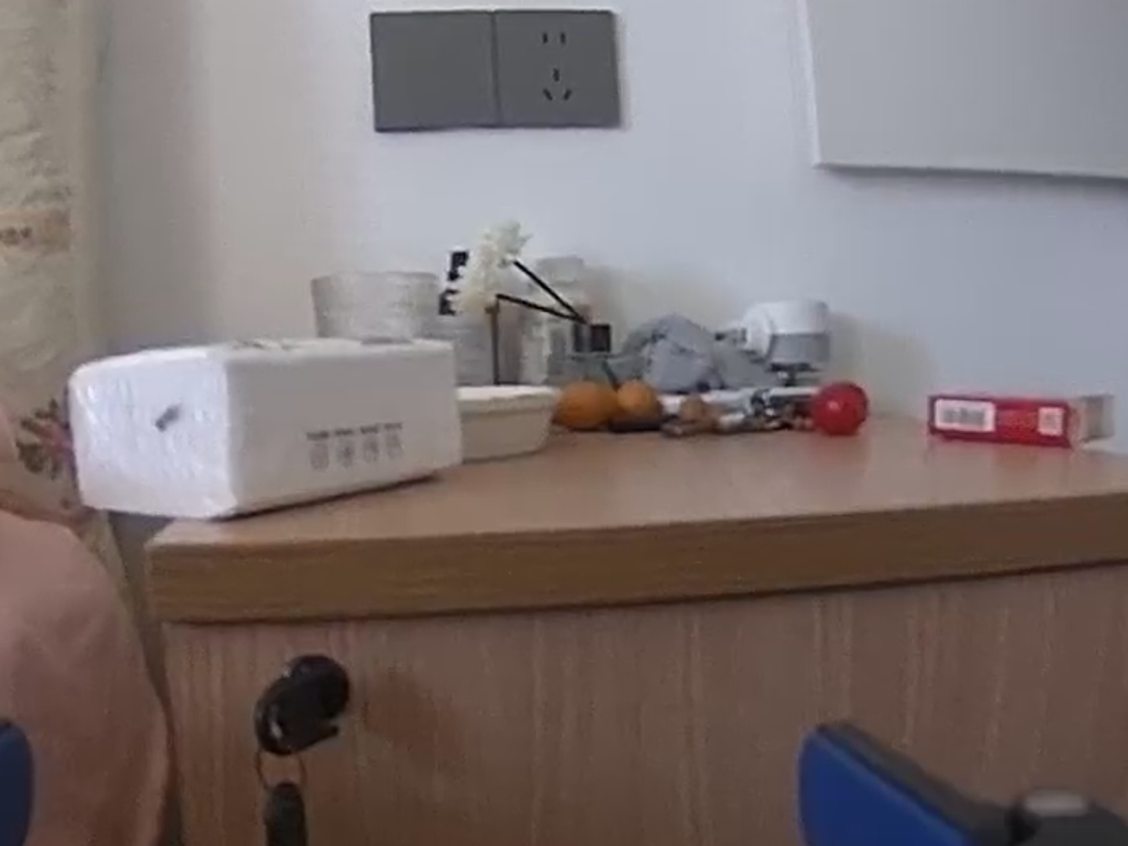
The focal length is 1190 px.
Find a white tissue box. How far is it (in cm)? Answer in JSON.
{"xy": [267, 423], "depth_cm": 41.1}
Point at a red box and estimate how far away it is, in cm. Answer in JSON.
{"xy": [1020, 417], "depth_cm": 52.0}
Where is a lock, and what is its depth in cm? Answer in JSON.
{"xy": [300, 705], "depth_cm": 35.5}
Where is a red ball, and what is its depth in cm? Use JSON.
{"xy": [837, 402], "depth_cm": 60.3}
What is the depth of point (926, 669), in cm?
38.1
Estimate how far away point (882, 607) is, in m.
0.38
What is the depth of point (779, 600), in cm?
37.6
